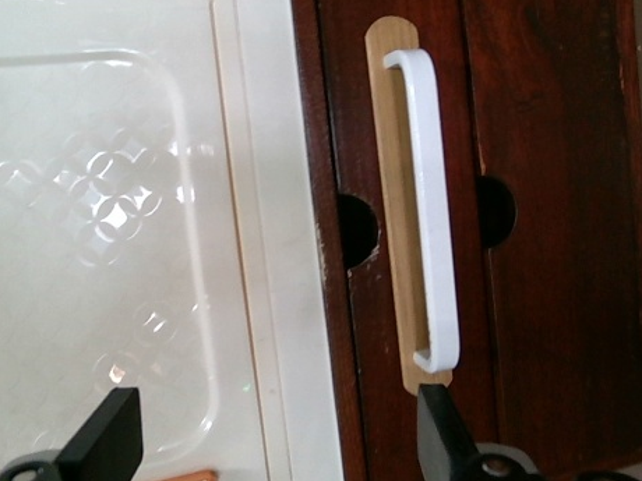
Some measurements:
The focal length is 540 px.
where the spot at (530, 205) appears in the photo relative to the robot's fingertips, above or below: Above.
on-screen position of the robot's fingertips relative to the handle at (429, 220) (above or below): Below.
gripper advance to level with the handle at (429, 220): 10.4 cm.
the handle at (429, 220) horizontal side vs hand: Right.
